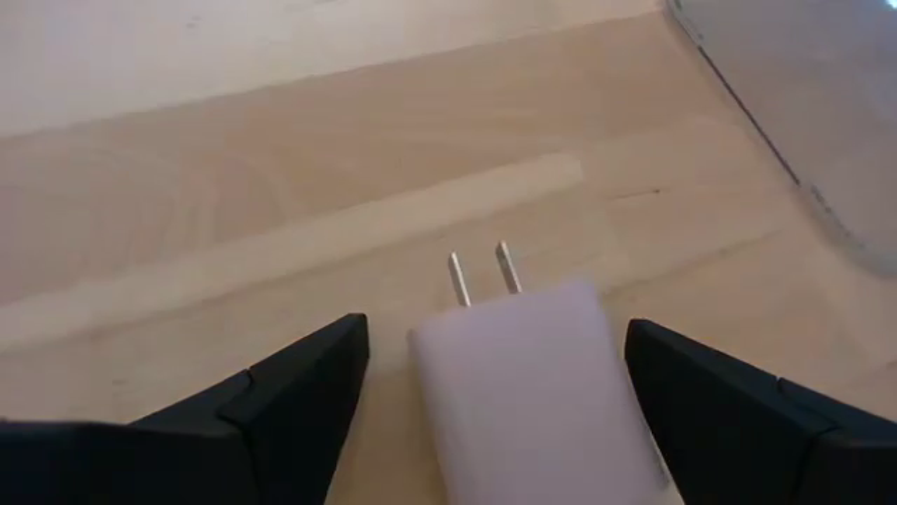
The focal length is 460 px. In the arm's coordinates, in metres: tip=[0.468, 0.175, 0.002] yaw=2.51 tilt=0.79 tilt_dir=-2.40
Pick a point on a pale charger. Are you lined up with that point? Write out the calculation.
Pale charger: pixel (540, 386)
Spot straight below the gripper: (494, 336)
Gap right in the picture ≈ 0.002 m
Gap up in the picture ≈ -0.015 m
Picture right, in the arm's axes = (cos(yaw), sin(yaw)) = (cos(2.51), sin(2.51)) = (-0.807, 0.590)
Picture up, in the arm's axes = (-sin(yaw), cos(yaw)) = (-0.590, -0.807)
Move = gap right * picture right + gap up * picture up = 0.002 * (-0.807, 0.590) + (-0.015) * (-0.590, -0.807) = (0.007, 0.013) m
Target = tip + move = (0.468, 0.175) + (0.007, 0.013) = (0.475, 0.188) m
Length of the move = sqrt(0.007^2 + 0.013^2) = 0.015 m
Lined up (within 0.02 m)? 0.015 < 0.02, so yes
